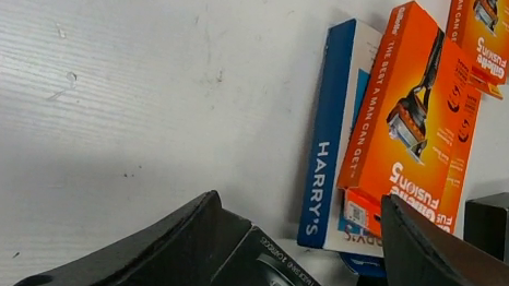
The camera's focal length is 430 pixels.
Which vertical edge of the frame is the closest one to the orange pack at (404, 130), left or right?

right

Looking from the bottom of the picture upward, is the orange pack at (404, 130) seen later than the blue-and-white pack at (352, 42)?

no

